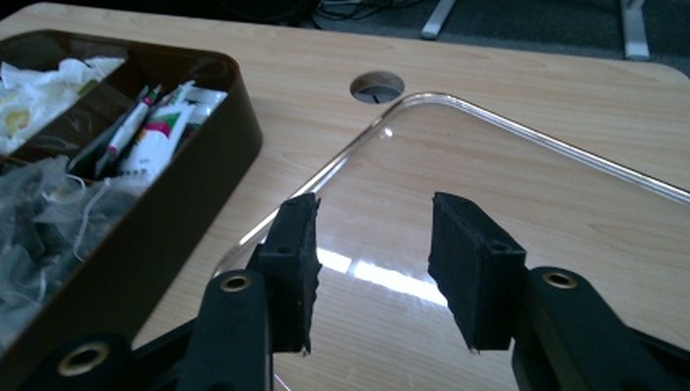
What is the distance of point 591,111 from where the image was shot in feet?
0.93

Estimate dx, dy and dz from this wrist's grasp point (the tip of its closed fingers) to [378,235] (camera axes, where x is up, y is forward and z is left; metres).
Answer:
(-0.020, 0.119, -0.013)

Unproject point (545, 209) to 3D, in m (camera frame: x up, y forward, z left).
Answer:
(-0.009, 0.232, -0.133)

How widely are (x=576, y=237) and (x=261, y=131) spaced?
0.779ft

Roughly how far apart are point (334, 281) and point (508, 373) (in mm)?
104

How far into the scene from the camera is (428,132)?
0.930 ft

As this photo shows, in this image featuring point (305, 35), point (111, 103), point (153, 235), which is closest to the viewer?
point (153, 235)

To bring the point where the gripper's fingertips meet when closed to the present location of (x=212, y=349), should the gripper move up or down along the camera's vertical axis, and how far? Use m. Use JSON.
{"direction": "down", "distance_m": 0.017}

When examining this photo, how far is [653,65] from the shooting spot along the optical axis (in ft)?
1.01

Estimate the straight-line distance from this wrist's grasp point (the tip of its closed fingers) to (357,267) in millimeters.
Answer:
113

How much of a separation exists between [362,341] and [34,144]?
257 millimetres

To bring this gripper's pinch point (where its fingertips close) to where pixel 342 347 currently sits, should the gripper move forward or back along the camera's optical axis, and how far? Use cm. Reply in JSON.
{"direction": "forward", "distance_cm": 7.9}

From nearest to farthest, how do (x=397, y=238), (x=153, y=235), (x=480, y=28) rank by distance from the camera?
(x=153, y=235), (x=397, y=238), (x=480, y=28)

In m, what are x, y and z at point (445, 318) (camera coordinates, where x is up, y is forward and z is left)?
(-0.069, 0.196, -0.056)

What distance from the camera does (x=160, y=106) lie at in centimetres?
26.6

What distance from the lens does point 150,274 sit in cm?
20.3

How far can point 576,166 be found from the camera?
0.25 m

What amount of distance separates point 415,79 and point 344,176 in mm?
131

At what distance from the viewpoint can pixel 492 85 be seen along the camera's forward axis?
1.022 ft

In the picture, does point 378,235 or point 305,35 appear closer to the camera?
point 378,235

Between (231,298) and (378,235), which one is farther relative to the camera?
(378,235)

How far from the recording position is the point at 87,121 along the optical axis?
27.2cm

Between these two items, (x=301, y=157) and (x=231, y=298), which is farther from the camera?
(x=301, y=157)

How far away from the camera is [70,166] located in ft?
0.72

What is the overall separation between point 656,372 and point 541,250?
0.18 meters

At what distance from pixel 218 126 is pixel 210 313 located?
0.19m

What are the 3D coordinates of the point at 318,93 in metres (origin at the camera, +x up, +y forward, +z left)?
(0.093, 0.326, 0.024)
